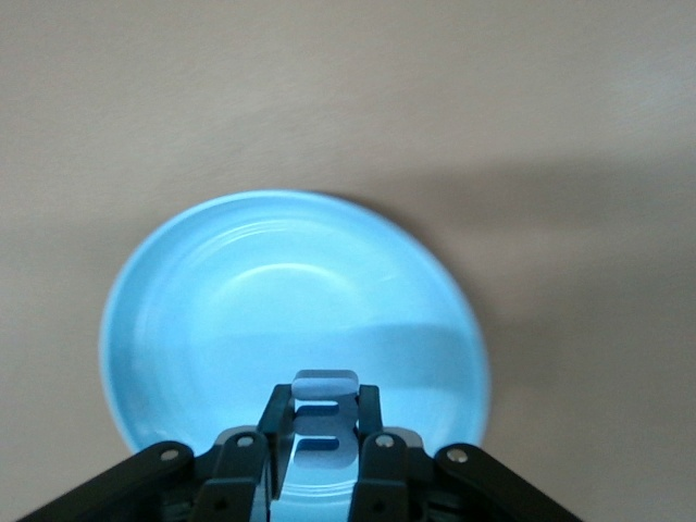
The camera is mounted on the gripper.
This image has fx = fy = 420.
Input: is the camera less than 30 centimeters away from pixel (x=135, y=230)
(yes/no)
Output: yes
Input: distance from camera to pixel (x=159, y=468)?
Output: 10.4 centimeters
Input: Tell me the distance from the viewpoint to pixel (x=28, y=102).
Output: 22.5 centimeters
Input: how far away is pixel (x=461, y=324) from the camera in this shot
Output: 19.3 centimeters
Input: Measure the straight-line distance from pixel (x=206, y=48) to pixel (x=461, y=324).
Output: 18.2 centimeters
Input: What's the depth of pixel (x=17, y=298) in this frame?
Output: 25.4 centimeters
